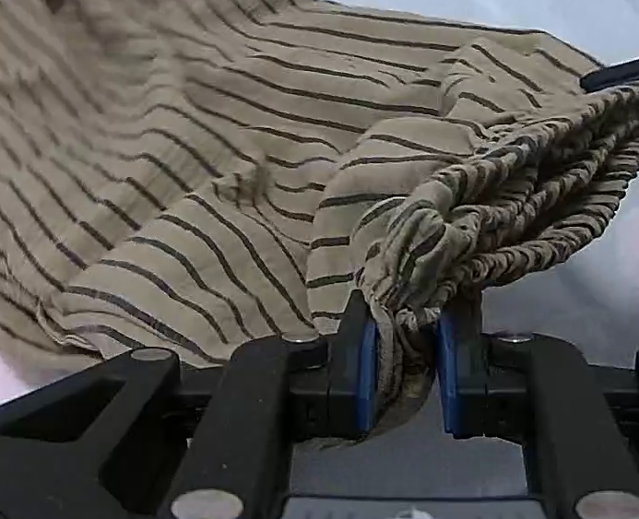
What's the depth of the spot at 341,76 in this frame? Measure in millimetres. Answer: ~325 millimetres
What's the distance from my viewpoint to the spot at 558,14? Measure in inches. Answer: ~17.0 inches
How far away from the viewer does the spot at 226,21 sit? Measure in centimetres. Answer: ~36.3 centimetres
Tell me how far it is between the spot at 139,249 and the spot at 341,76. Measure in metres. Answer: ~0.136 metres
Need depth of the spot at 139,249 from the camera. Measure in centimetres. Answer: ~25.3 centimetres
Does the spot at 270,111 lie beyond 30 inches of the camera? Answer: No
